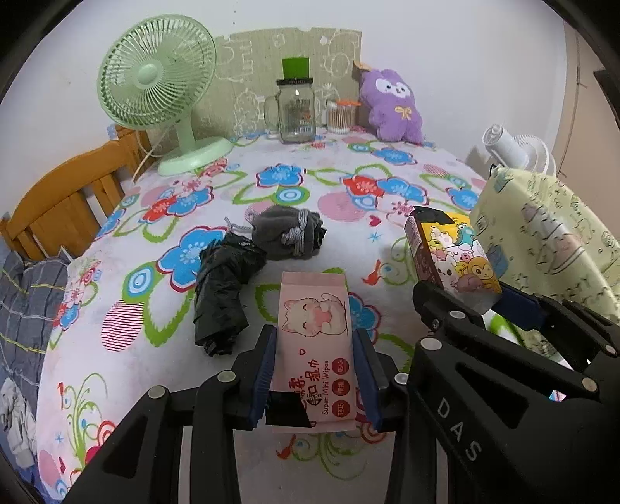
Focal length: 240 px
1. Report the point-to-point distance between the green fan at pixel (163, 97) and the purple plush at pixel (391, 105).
17.5 inches
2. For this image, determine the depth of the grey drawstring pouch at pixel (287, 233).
7.3 inches
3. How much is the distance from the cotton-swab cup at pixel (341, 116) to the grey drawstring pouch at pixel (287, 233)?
16.6 inches
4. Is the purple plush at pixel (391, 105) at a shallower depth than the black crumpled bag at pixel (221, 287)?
No
